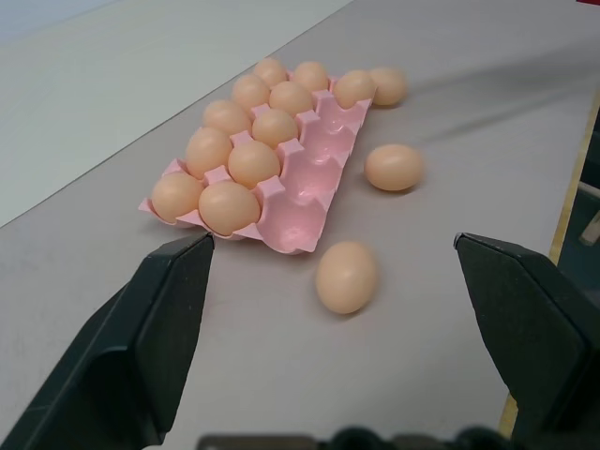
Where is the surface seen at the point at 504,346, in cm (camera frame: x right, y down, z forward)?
(4.5, 2.6, 8.0)

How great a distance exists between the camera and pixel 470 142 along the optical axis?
345 millimetres

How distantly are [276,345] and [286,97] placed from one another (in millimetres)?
217

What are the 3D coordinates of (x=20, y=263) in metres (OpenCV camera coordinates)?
(-0.205, 0.027, 0.268)

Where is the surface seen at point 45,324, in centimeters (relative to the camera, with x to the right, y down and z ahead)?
(-16.3, 6.3, 23.5)

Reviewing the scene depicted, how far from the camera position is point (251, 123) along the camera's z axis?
0.331 metres

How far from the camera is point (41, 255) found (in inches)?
10.74

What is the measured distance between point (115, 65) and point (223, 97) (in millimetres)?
183

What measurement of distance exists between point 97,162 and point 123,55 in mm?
243

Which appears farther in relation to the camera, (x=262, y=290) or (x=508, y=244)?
(x=262, y=290)

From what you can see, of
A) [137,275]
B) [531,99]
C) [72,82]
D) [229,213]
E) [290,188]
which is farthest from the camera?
[72,82]

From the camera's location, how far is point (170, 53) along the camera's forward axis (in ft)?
1.644

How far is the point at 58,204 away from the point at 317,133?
228 millimetres

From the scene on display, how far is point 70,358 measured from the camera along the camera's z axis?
0.060m

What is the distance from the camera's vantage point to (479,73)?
0.431 m

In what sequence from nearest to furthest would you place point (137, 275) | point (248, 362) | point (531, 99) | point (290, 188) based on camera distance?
point (137, 275) < point (248, 362) < point (290, 188) < point (531, 99)

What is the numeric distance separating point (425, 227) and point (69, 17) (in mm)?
668

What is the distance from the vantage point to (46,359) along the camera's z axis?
0.219m

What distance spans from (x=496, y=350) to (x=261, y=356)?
157 mm

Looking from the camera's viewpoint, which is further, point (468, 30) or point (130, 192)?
point (468, 30)

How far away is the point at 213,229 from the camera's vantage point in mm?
257

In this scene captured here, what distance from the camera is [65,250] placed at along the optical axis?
10.82 inches

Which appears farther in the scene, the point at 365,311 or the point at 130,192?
the point at 130,192
